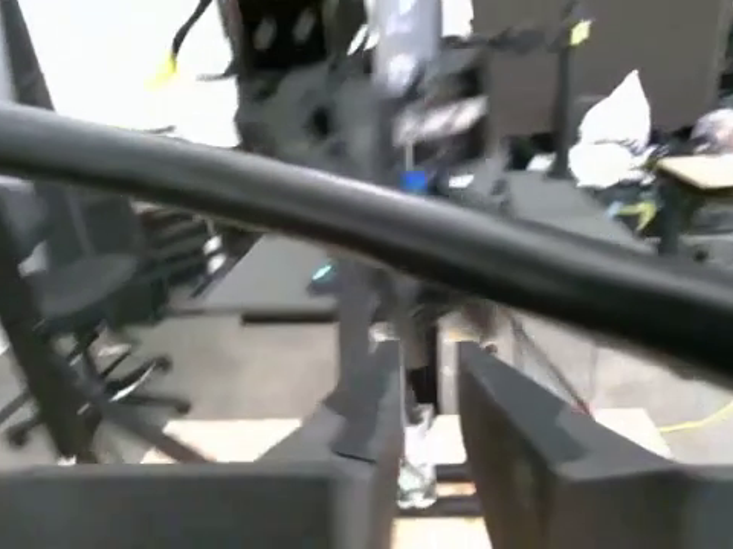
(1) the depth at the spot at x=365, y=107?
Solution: approx. 0.205 metres
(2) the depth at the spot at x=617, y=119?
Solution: approx. 2.634 metres
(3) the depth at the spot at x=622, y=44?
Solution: approx. 2.719 metres
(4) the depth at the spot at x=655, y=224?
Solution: approx. 2.632 metres
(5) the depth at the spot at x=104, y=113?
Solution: approx. 2.367 metres
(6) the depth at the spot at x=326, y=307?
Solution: approx. 0.887 metres
